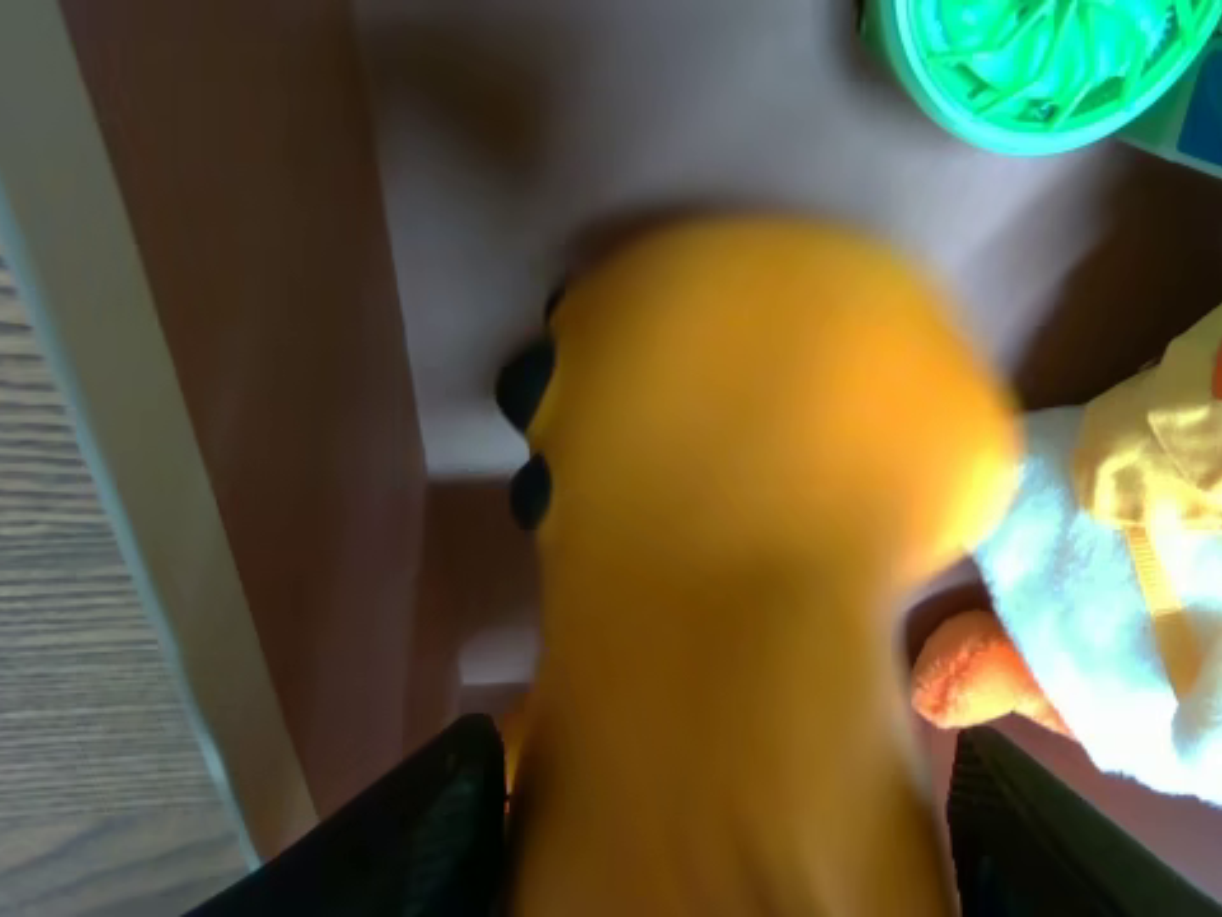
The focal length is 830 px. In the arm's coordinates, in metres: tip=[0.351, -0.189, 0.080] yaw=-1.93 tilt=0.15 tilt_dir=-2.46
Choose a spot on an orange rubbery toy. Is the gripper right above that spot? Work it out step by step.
Orange rubbery toy: pixel (754, 398)
Where the gripper would land: (672, 415)
Error right in the image ≈ 0.006 m
Error up in the image ≈ 0.033 m
Image right, in the arm's axes = (cos(yaw), sin(yaw)) = (cos(-1.93), sin(-1.93)) = (-0.352, -0.936)
Image up, in the arm's axes = (-sin(yaw), cos(yaw)) = (0.936, -0.352)
Move = error right * image right + error up * image up = 0.006 * (-0.352, -0.936) + 0.033 * (0.936, -0.352) = (0.029, -0.017) m
Target = tip + move = (0.351, -0.189) + (0.029, -0.017) = (0.380, -0.206) m
Length of the move = sqrt(0.029^2 + (-0.017)^2) = 0.034 m
Lined up (within 0.02 m)? 0.034 >= 0.02, so no
